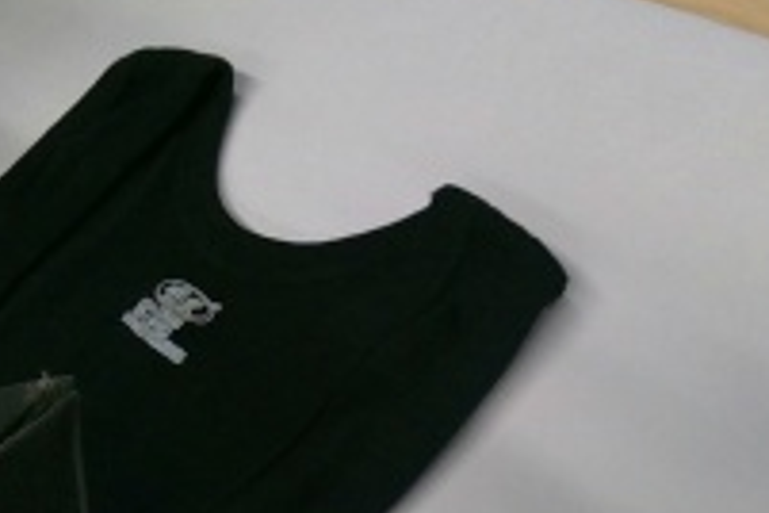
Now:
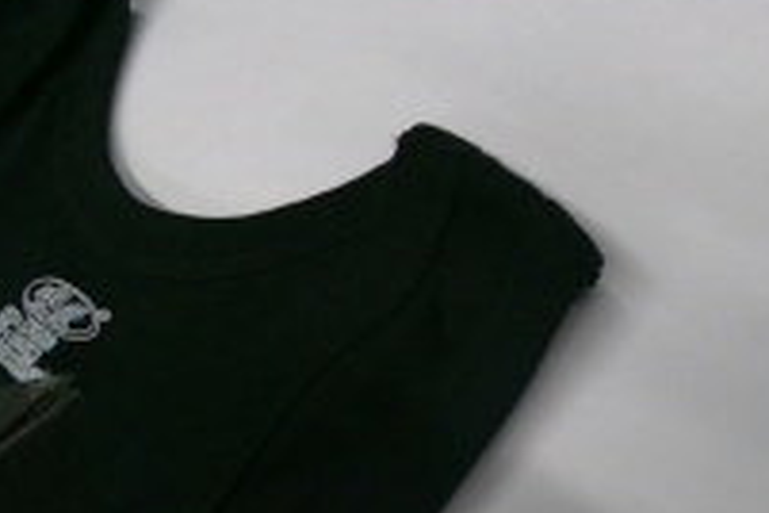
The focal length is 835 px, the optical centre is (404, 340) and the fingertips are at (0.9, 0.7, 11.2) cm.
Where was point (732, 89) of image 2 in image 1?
[661, 171]
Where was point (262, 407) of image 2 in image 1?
[329, 370]
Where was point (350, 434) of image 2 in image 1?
[389, 391]
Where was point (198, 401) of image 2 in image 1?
[284, 366]
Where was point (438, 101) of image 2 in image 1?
[459, 169]
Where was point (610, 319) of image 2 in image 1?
[569, 318]
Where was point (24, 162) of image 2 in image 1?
[154, 197]
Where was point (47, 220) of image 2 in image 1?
[172, 238]
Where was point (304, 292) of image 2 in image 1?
[361, 295]
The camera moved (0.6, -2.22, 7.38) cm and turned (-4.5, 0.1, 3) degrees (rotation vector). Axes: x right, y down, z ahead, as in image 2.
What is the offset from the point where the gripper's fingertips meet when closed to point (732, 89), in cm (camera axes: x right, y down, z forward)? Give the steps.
Match in image 1: (661, 171)
Lens distortion: small
Corrected for the turn = (661, 171) rotated by (4.5, -0.1, -3) degrees = (653, 88)
Parallax in x = 653 − 732 = -79 px
Pixels from centre = 653 − 404 = 249 px
Depth = (focal length × move right − pixels from centre × move ahead) / parallax = (835 × 0.6 − 249 × 7.38) / (-79) = (501 − 1837.62) / (-79) = -1336.62 / (-79) = 16.9 cm
Right of the camera = (x − centre x) × depth / focal length = (732 − 404) × 16.9 / 835 = 6.6 cm
Down from the camera = (y − centre y) × depth / focal length = (89 − 340) × 16.9 / 835 = -5.1 cm
From the fingertips = (right, down, depth) − fingertips = (6.6, -5.1, 16.9) − (0.9, 0.7, 11.2) = (5.7, -5.8, 5.7) cm
Between the fingers? no
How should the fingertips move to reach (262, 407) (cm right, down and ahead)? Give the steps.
Match in image 1: (329, 370)
Lens distortion: small
Corrected for the turn = (329, 370) rotated by (4.5, -0.1, -3) degrees = (327, 308)
Parallax in y = 308 − 407 = -99 px
Pixels from centre = 308 − 340 = -32 px
Depth = (focal length × move down − pixels from centre × move ahead) / parallax = (835 × (-2.22) − (-32) × 7.38) / (-99) = (-1853.7 − (-236.16)) / (-99) = -1617.54 / (-99) = 16.3 cm
Right of the camera = (x − centre x) × depth / focal length = (262 − 404) × 16.3 / 835 = -2.8 cm
Down from the camera = (y − centre y) × depth / focal length = (407 − 340) × 16.3 / 835 = 1.3 cm
From the fingertips = (right, down, depth) − fingertips = (-2.8, 1.3, 16.3) − (0.9, 0.7, 11.2) = (-3.7, 0.6, 5.1) cm
Between the fingers? no
